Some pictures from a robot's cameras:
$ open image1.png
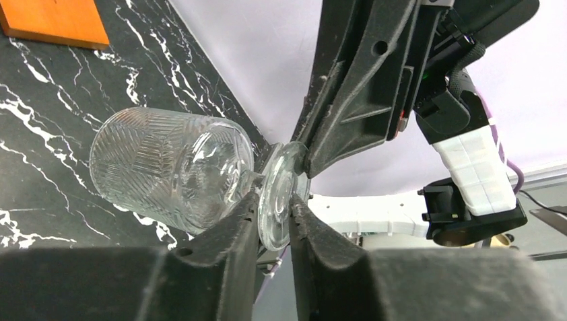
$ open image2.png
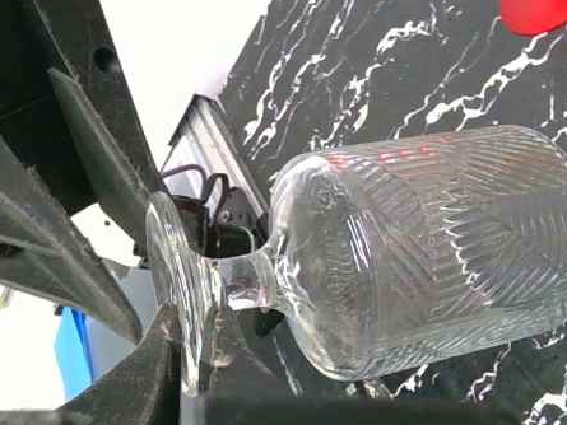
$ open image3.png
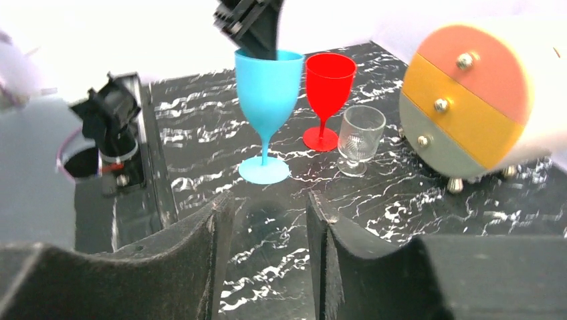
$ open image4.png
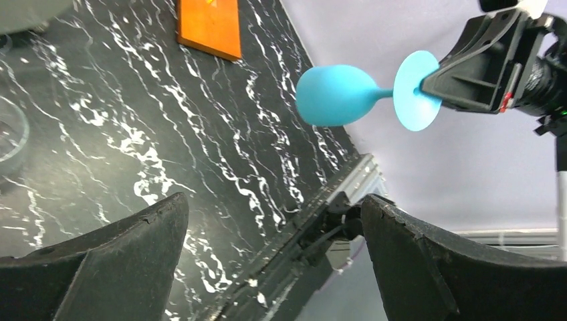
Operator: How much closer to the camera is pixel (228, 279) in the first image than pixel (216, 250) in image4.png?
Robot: 41.0 centimetres.
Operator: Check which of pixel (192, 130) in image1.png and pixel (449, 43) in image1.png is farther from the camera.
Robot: Pixel (449, 43) in image1.png.
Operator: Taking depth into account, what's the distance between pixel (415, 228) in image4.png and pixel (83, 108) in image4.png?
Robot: Approx. 43.4 centimetres.
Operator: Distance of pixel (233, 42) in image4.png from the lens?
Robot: Approx. 56.2 centimetres.
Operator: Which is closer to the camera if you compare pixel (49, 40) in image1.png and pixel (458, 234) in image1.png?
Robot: Pixel (49, 40) in image1.png.
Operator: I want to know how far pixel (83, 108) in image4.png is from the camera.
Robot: Approx. 38.5 centimetres.
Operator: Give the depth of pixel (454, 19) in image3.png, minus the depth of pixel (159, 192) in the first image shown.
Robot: 55.5 centimetres.
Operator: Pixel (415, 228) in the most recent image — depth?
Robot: Approx. 9.4 centimetres.
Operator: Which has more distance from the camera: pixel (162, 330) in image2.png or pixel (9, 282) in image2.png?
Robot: Pixel (9, 282) in image2.png.
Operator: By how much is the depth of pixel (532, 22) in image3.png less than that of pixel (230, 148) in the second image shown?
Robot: 34.2 centimetres.
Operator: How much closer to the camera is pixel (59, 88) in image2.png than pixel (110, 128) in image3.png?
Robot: 28.4 centimetres.
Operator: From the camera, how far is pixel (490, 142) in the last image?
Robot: Approx. 64.7 centimetres.
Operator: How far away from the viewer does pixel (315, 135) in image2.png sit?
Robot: Approx. 60.5 centimetres.
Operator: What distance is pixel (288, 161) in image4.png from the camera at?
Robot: Approx. 61.9 centimetres.
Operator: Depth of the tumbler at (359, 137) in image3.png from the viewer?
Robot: Approx. 45.7 centimetres.
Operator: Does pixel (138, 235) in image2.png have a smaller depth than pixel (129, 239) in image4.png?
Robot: No.
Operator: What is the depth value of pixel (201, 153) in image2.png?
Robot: Approx. 80.1 centimetres.
